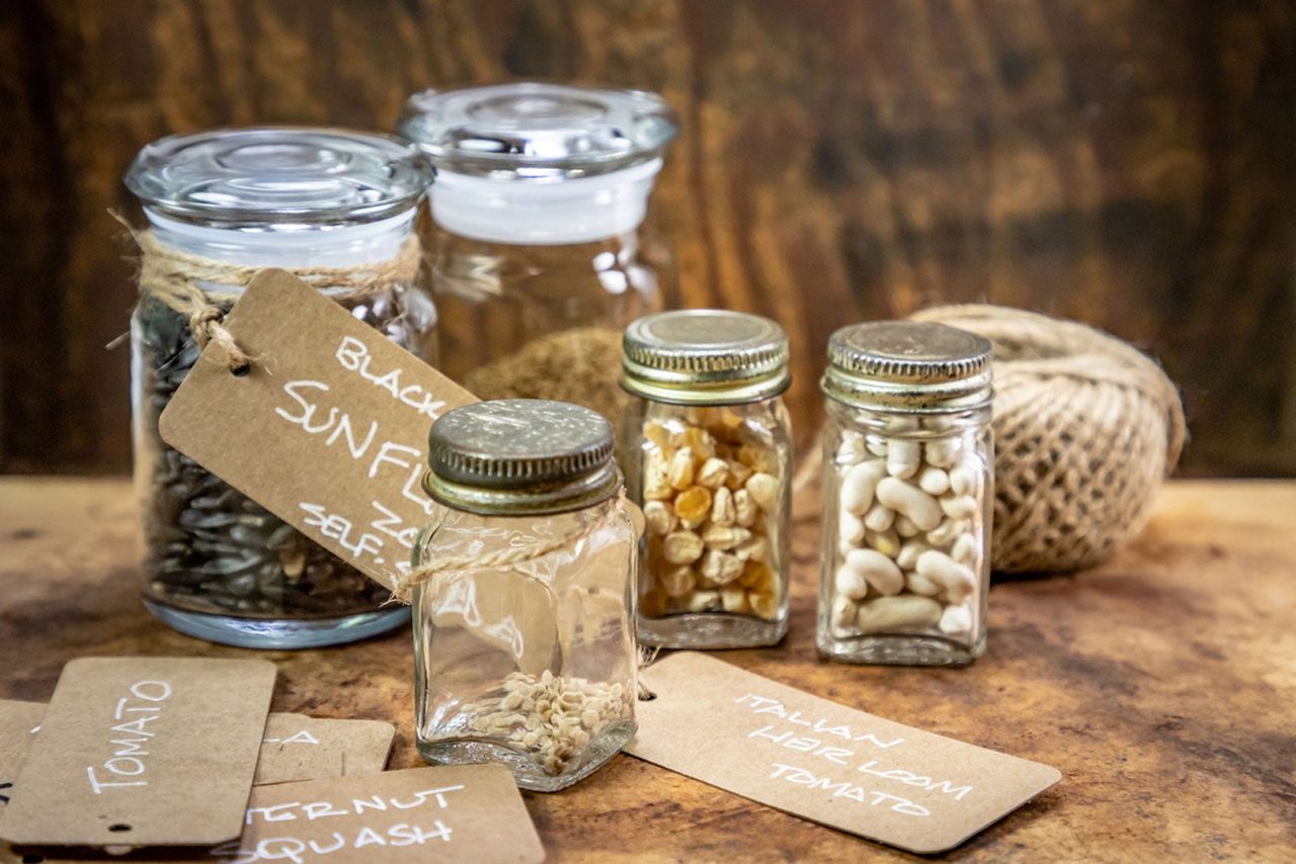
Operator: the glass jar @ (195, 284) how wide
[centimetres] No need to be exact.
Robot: approximately 8 centimetres
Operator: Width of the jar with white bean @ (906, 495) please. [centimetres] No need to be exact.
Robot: approximately 5 centimetres
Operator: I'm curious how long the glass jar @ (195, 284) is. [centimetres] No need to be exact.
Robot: approximately 14 centimetres
